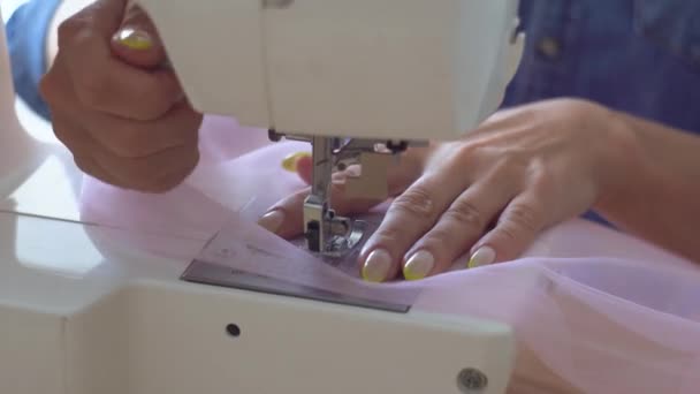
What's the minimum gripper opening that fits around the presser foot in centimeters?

1.6 cm.

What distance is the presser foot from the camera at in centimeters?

56.9 cm.

